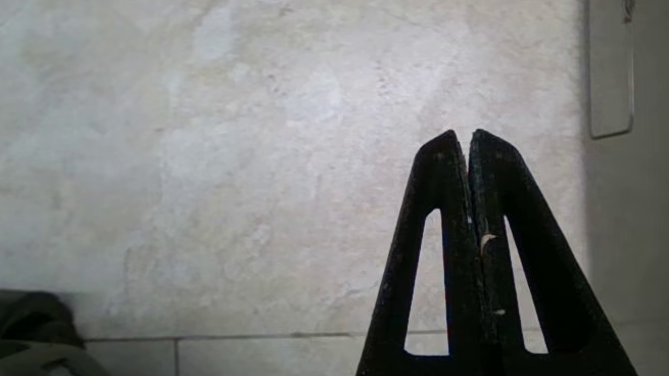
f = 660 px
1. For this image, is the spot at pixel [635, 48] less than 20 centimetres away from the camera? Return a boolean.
False
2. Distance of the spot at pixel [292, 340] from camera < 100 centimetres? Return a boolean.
True
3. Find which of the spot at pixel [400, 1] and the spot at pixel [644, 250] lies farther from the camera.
The spot at pixel [400, 1].
